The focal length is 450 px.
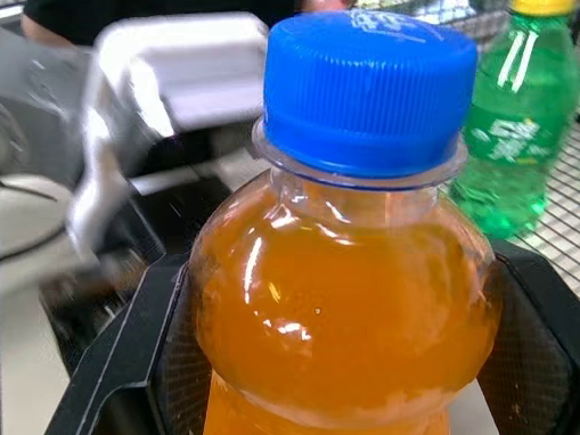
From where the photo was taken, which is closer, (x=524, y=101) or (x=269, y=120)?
(x=269, y=120)

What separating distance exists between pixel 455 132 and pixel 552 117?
0.22 meters

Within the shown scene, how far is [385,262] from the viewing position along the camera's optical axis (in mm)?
68

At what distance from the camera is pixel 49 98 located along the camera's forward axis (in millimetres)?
173

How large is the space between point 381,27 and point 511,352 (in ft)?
0.18

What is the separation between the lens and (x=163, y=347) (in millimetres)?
63

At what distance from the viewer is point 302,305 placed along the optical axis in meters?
0.07

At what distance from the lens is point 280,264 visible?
0.231ft

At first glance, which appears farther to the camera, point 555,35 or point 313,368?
point 555,35

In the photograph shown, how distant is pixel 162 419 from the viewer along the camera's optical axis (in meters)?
0.06

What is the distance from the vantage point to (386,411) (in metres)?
0.07

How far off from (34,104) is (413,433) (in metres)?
0.17

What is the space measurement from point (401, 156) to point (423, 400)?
0.04 m

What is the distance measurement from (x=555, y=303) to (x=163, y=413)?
0.06 m

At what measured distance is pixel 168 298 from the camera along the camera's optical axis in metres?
0.07

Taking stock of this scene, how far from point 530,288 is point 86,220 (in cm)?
13.3

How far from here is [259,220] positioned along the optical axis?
0.07 metres

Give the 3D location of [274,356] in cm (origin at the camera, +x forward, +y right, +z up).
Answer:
(6.9, -0.2, -2.2)

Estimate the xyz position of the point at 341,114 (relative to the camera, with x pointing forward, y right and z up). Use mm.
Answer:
(57, 6, 13)

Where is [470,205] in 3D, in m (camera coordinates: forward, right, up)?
(0.295, 0.118, 0.008)

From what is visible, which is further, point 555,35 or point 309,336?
point 555,35
